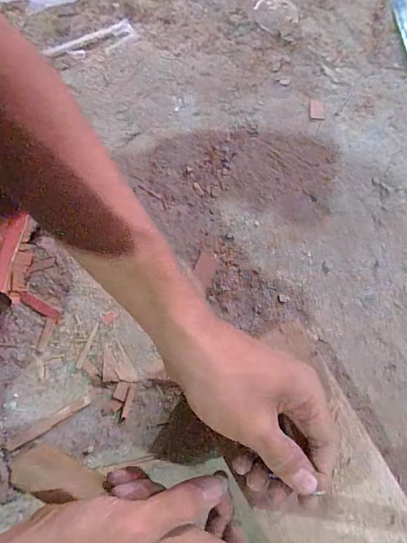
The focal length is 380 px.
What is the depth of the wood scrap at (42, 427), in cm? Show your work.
Opposite edges: (4, 448), (90, 401)
True span ~ 9.5 cm
Apparent span = sqrt((90 - 4)**2 + (448 - 401)**2) = 98 px
Distance = focal length * true span / apparent span = 380 * 9.5 / 98 = 36.8 cm
